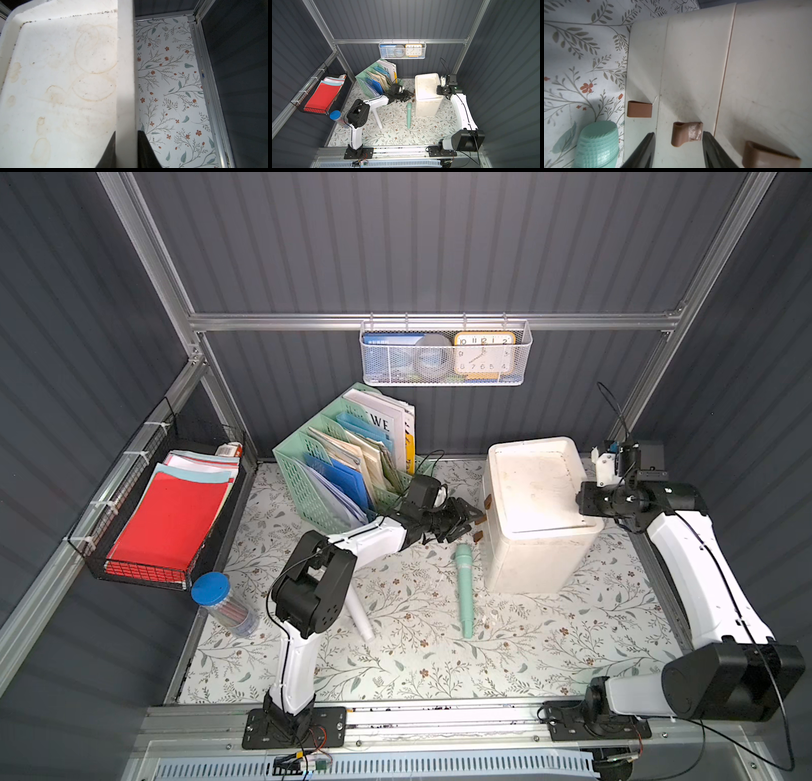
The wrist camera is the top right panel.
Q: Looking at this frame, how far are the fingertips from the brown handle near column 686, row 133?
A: Roughly 0.009 m.
